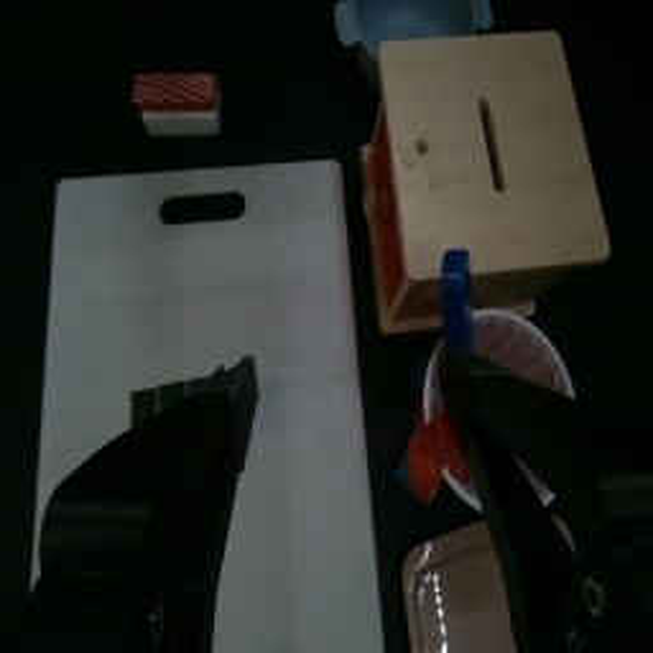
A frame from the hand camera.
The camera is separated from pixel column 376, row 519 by 33.8 centimetres.
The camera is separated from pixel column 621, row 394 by 38.5 centimetres.
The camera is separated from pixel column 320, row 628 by 31.9 centimetres.
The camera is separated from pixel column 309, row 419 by 34.3 centimetres.
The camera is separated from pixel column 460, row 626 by 32.7 centimetres.
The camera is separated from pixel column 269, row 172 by 36.9 centimetres.
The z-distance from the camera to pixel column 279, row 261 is 35.9 centimetres.
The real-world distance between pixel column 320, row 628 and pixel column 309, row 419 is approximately 12.5 centimetres.
